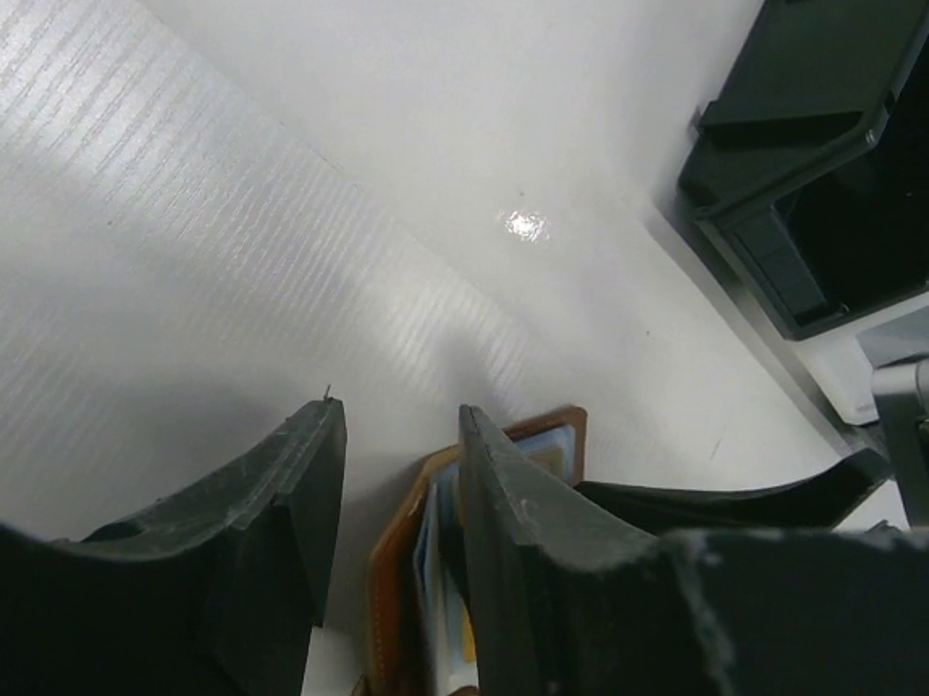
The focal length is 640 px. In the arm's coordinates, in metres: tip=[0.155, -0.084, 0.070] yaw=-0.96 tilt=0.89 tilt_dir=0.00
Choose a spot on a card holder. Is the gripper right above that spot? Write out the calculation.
Card holder: at (391, 693)
Going straight down, the gripper lands at: (287, 359)
Error right in the image ≈ 0.023 m
Error up in the image ≈ -0.119 m
Image right, in the arm's axes = (cos(yaw), sin(yaw)) = (cos(-0.96), sin(-0.96)) = (0.574, -0.819)
Image up, in the arm's axes = (-sin(yaw), cos(yaw)) = (0.819, 0.574)
Move = error right × image right + error up × image up = 0.023 × (0.574, -0.819) + (-0.119) × (0.819, 0.574) = (-0.084, -0.087) m
New position = tip + move = (0.155, -0.084) + (-0.084, -0.087) = (0.071, -0.171) m
Distance to move = √((-0.084)² + (-0.087)²) = 0.121 m
Lined up (within 0.02 m)? 0.121 ≥ 0.02, so no
